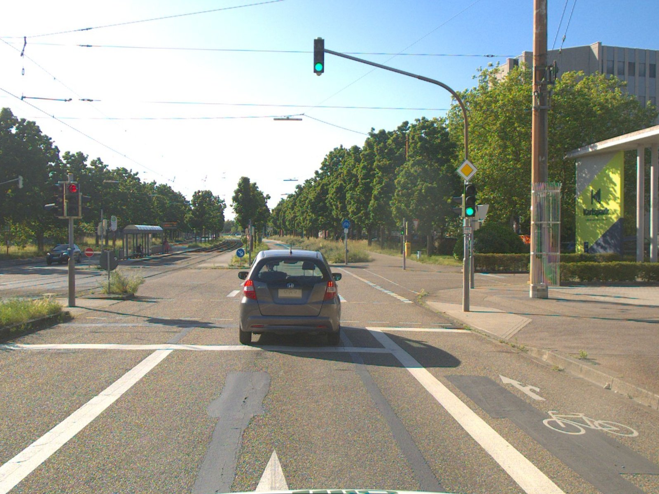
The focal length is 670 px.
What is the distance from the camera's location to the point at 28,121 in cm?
6588

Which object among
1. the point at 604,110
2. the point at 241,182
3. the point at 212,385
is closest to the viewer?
the point at 212,385

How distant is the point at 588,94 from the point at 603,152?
5664 millimetres

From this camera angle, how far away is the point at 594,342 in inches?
435

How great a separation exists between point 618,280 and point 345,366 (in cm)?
2522

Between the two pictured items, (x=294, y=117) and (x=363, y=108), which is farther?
(x=294, y=117)

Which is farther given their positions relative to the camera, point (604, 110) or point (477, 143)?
point (477, 143)

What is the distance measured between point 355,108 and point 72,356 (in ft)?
42.7

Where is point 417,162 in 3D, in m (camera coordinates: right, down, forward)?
(6.88, -6.30, 52.25)

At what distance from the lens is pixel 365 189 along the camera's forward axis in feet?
243

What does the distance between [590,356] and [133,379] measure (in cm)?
615

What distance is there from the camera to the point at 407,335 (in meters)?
12.5

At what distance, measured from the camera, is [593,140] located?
5051 cm

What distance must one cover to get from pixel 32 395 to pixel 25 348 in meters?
3.69

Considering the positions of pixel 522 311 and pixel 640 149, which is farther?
pixel 640 149

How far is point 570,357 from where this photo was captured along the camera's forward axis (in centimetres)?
937

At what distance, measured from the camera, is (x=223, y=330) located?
495 inches

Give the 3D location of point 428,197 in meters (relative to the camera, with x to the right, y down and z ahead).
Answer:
(7.78, -3.68, 52.18)

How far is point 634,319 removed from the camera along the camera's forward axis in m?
14.9

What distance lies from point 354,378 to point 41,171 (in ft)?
209

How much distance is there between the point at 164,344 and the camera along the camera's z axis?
10.6 metres

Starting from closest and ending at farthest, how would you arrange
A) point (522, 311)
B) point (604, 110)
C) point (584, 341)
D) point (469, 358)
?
point (469, 358) → point (584, 341) → point (522, 311) → point (604, 110)

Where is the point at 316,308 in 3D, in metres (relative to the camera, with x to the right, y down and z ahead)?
(-0.21, 0.91, 10.28)
